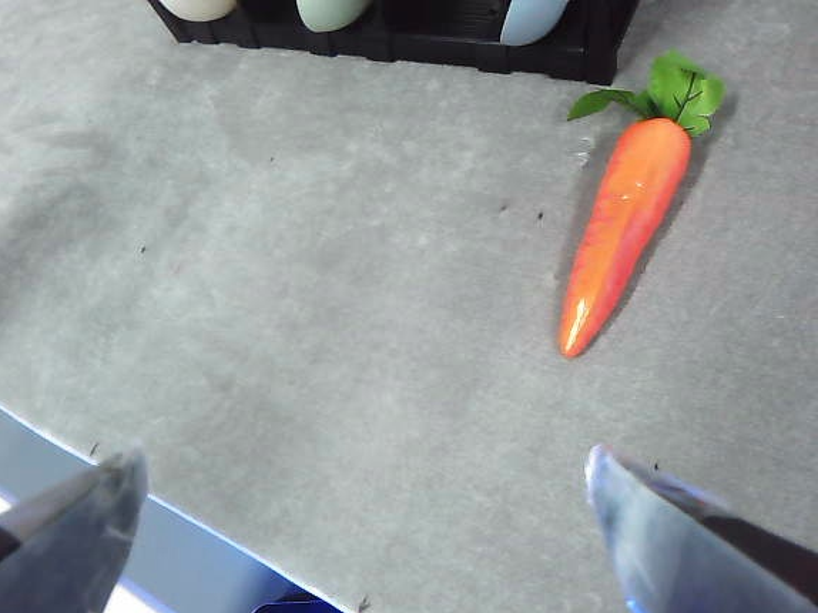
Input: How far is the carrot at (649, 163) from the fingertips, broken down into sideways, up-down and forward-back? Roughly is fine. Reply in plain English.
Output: It's 15 cm to the right, 4 cm up and 24 cm forward.
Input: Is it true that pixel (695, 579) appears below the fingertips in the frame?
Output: Yes.
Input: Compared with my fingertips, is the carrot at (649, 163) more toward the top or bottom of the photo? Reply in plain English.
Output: The carrot at (649, 163) is closer to the top edge than the fingertips.
